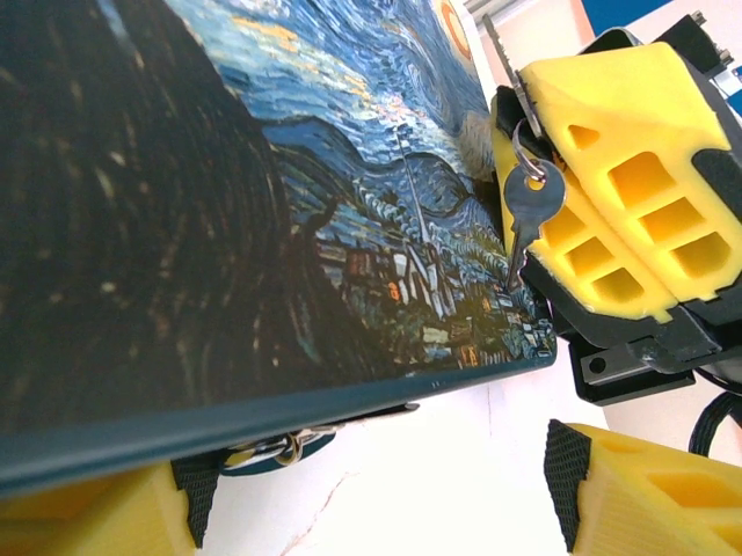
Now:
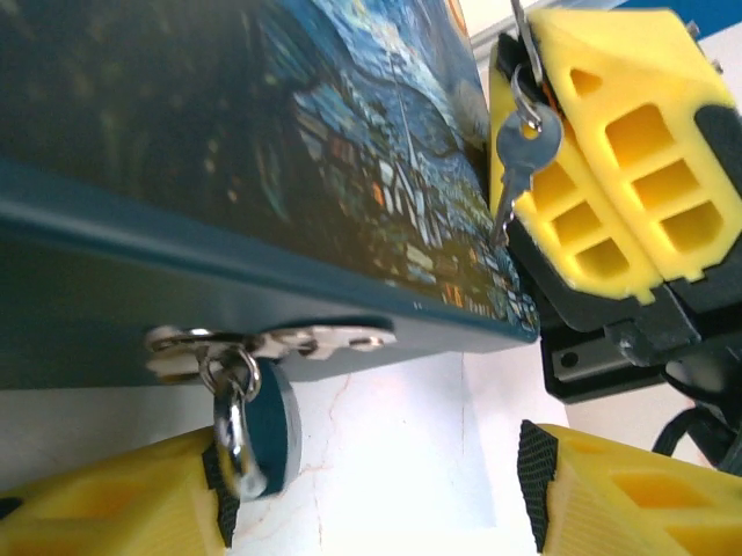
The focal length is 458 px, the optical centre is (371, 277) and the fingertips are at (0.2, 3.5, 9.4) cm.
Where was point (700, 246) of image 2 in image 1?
[712, 270]
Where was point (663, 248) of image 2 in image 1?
[675, 275]
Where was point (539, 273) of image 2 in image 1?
[556, 298]
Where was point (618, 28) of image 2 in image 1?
[612, 76]
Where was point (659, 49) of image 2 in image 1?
[653, 97]
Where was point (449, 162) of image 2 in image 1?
[459, 215]
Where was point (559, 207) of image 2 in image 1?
[571, 243]
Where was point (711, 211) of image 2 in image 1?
[718, 240]
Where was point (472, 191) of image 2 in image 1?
[484, 233]
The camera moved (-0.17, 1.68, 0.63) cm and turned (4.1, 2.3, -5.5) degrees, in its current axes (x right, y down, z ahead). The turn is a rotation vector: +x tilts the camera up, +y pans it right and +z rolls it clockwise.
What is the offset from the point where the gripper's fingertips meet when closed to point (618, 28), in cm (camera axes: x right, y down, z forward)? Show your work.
Match in image 1: (612, 76)
Lens distortion: small
With the camera's turn undone = (612, 76) rotated by (-4.1, -2.3, 5.5) degrees = (599, 139)
Shift in y = 139 - 28 = 111 px
Pixels from centre = 139 - 277 = -138 px
Depth = (focal length × move down - pixels from centre × move ahead) / shift = (458 × 1.68 - (-138) × 0.63) / 111 = (769.44 - (-86.94)) / 111 = 856.38 / 111 = 7.7 cm
Right of the camera = (x - centre x) × depth / focal length = (618 - 371) × 7.7 / 458 = 4.2 cm
Down from the camera = (y - centre y) × depth / focal length = (28 - 277) × 7.7 / 458 = -4.2 cm
Offset = (right, down, depth) - fingertips = (4.2, -4.2, 7.7) - (0.2, 3.5, 9.4) = (4.0, -7.7, -1.7) cm
Between the fingers? no
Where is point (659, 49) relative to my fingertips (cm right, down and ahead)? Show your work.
Match in image 1: (653, 97)
Lens distortion: small
With the camera's turn undone = (653, 97) rotated by (-4.1, -2.3, 5.5) degrees = (636, 163)
Shift in y = 163 - 49 = 114 px
Pixels from centre = 163 - 277 = -114 px
Depth = (focal length × move down - pixels from centre × move ahead) / shift = (458 × 1.68 - (-114) × 0.63) / 114 = (769.44 - (-71.82)) / 114 = 841.26 / 114 = 7.4 cm
Right of the camera = (x - centre x) × depth / focal length = (659 - 371) × 7.4 / 458 = 4.7 cm
Down from the camera = (y - centre y) × depth / focal length = (49 - 277) × 7.4 / 458 = -3.7 cm
Offset = (right, down, depth) - fingertips = (4.7, -3.7, 7.4) - (0.2, 3.5, 9.4) = (4.5, -7.2, -2.0) cm
Between the fingers? no
